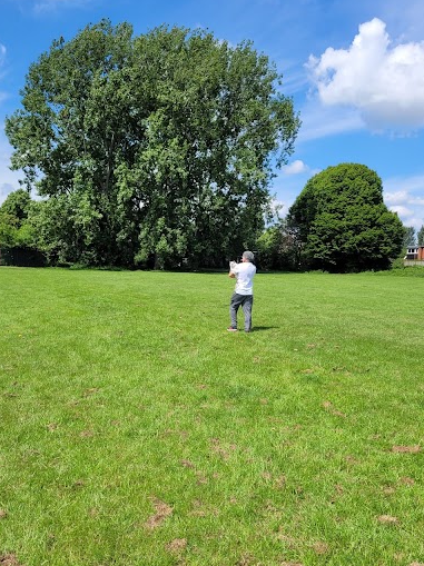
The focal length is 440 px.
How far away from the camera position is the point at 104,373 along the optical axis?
7.72m

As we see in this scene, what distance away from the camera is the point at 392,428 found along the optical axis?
553cm

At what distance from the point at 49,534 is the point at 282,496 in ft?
6.60

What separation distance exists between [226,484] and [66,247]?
4656cm

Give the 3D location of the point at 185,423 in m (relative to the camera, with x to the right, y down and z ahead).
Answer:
(-0.34, 1.81, 5.61)

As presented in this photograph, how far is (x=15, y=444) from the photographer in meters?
4.94

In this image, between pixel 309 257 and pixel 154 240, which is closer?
pixel 154 240

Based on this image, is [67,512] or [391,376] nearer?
[67,512]

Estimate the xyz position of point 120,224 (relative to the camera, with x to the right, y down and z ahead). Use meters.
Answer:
(-9.44, -6.07, 46.41)

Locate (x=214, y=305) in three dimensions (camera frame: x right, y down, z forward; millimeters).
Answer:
(91, 873, 17103)

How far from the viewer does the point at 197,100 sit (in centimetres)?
4723

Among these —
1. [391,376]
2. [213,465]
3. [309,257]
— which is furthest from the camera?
[309,257]

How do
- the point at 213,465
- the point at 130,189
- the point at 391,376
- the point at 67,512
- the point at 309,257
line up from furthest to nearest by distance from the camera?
the point at 309,257 > the point at 130,189 > the point at 391,376 > the point at 213,465 > the point at 67,512

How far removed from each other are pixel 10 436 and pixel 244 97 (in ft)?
165

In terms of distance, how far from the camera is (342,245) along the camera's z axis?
61.7 meters

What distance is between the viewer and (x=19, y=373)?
7700mm

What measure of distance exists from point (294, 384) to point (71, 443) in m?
3.76

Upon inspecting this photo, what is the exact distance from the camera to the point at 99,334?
10.8 metres

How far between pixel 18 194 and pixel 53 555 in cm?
5779

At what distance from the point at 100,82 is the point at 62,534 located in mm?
48275

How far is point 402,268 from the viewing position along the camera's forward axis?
57.6 metres

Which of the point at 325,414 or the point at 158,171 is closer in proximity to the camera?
the point at 325,414

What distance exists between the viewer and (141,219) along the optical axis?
159 feet
